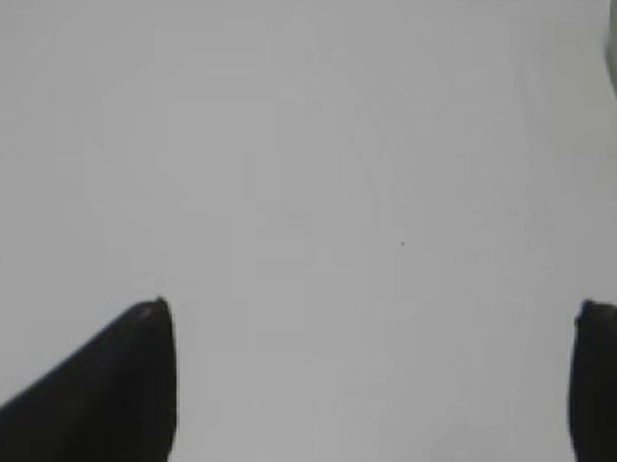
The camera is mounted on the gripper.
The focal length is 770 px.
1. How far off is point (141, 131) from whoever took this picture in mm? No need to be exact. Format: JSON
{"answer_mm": 478}
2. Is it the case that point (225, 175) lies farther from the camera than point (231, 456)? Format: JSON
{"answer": true}
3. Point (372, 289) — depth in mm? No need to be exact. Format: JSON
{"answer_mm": 402}
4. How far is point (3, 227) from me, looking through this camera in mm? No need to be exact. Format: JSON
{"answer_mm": 435}
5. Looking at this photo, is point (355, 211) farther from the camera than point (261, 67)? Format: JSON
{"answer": false}
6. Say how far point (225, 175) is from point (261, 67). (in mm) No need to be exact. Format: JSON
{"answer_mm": 99}
